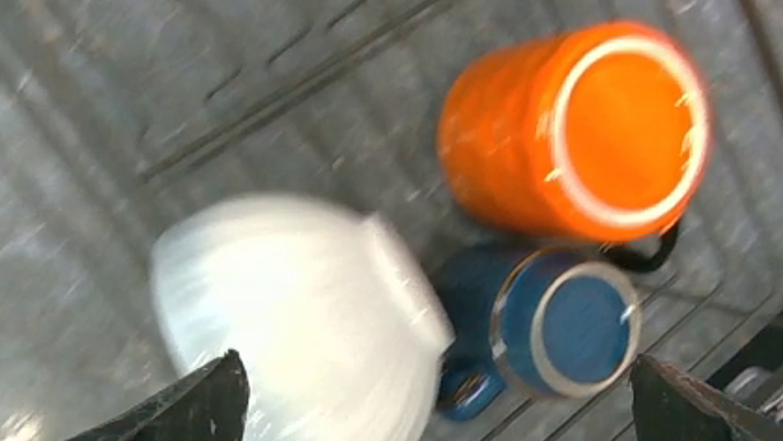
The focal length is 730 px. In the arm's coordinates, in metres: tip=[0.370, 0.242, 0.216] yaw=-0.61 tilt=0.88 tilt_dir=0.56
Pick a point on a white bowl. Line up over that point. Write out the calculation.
White bowl: pixel (294, 281)
Spot straight below the gripper: (328, 325)
Error right in the image ≈ -0.009 m
Error up in the image ≈ 0.013 m
Image right, in the arm's axes = (cos(yaw), sin(yaw)) = (cos(-0.61), sin(-0.61)) = (0.820, -0.573)
Image up, in the arm's axes = (-sin(yaw), cos(yaw)) = (0.573, 0.820)
Move = error right × image right + error up × image up = -0.009 × (0.820, -0.573) + 0.013 × (0.573, 0.820) = (0.000, 0.016) m
Goal = tip + move = (0.370, 0.242) + (0.000, 0.016) = (0.370, 0.258) m
Distance to move = √(0.000² + 0.016²) = 0.016 m
Lined up before the move (within 0.02 m)? 0.016 < 0.02, so yes
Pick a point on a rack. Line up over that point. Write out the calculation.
Rack: pixel (240, 8)
Spot straight below the gripper: (328, 325)
Error right in the image ≈ -0.003 m
Error up in the image ≈ 0.123 m
Image right, in the arm's axes = (cos(yaw), sin(yaw)) = (cos(-0.61), sin(-0.61)) = (0.820, -0.573)
Image up, in the arm's axes = (-sin(yaw), cos(yaw)) = (0.573, 0.820)
Move = error right × image right + error up × image up = -0.003 × (0.820, -0.573) + 0.123 × (0.573, 0.820) = (0.068, 0.103) m
Goal = tip + move = (0.370, 0.242) + (0.068, 0.103) = (0.438, 0.345) m
Distance to move = √(0.068² + 0.103²) = 0.123 m
Lined up before the move (within 0.02 m)? 0.123 ≥ 0.02, so no
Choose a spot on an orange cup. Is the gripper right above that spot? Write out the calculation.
Orange cup: pixel (572, 135)
Spot straight below the gripper: (328, 325)
Error right in the image ≈ 0.095 m
Error up in the image ≈ 0.061 m
Image right, in the arm's axes = (cos(yaw), sin(yaw)) = (cos(-0.61), sin(-0.61)) = (0.820, -0.573)
Image up, in the arm's axes = (-sin(yaw), cos(yaw)) = (0.573, 0.820)
Move = error right × image right + error up × image up = 0.095 × (0.820, -0.573) + 0.061 × (0.573, 0.820) = (0.113, -0.004) m
Goal = tip + move = (0.370, 0.242) + (0.113, -0.004) = (0.483, 0.238) m
Distance to move = √(0.113² + (-0.004)²) = 0.113 m
Lined up (within 0.02 m)? 0.113 ≥ 0.02, so no
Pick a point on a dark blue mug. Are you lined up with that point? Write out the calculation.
Dark blue mug: pixel (548, 318)
Spot straight below the gripper: (328, 325)
Error right in the image ≈ 0.091 m
Error up in the image ≈ -0.006 m
Image right, in the arm's axes = (cos(yaw), sin(yaw)) = (cos(-0.61), sin(-0.61)) = (0.820, -0.573)
Image up, in the arm's axes = (-sin(yaw), cos(yaw)) = (0.573, 0.820)
Move = error right × image right + error up × image up = 0.091 × (0.820, -0.573) + (-0.006) × (0.573, 0.820) = (0.071, -0.057) m
Goal = tip + move = (0.370, 0.242) + (0.071, -0.057) = (0.441, 0.185) m
Distance to move = √(0.071² + (-0.057)²) = 0.091 m
Lined up (within 0.02 m)? 0.091 ≥ 0.02, so no
